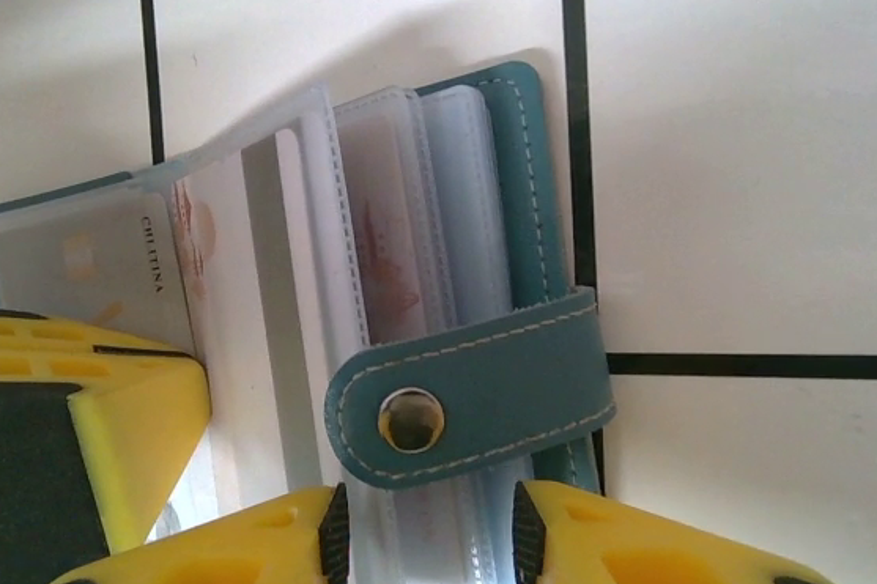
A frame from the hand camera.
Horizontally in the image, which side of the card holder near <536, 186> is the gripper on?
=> Left.
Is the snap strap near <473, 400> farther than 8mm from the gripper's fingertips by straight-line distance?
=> Yes.
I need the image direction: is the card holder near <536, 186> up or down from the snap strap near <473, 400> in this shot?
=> Up.
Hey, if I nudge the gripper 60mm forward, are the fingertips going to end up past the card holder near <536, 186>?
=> Yes.
